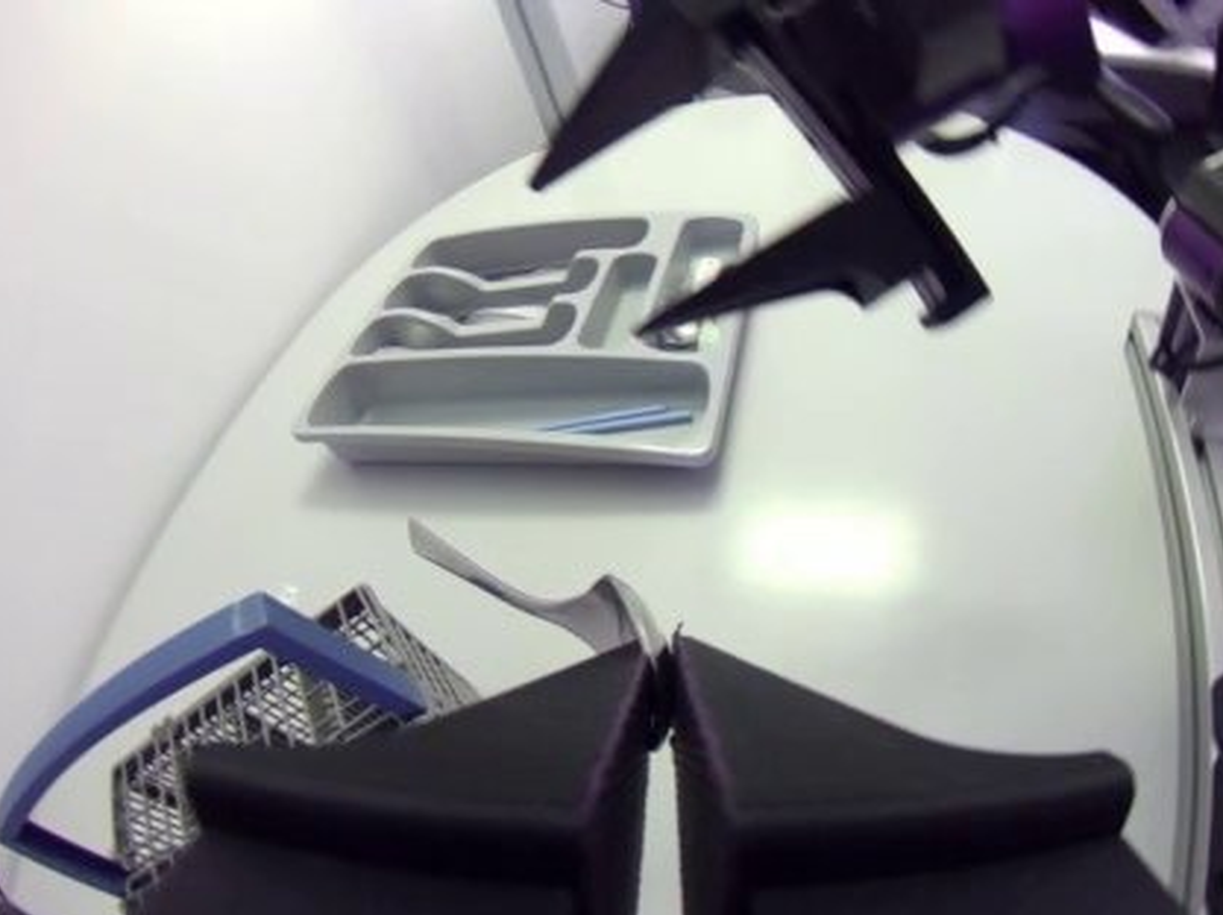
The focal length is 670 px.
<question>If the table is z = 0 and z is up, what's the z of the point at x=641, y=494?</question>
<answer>0.0 centimetres</answer>
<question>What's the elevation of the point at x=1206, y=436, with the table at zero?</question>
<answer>4.3 centimetres</answer>
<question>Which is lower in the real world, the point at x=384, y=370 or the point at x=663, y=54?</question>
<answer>the point at x=384, y=370</answer>
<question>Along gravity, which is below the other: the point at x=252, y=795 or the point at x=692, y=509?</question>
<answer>the point at x=692, y=509</answer>
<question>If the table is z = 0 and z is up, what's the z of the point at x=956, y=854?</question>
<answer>29.2 centimetres</answer>
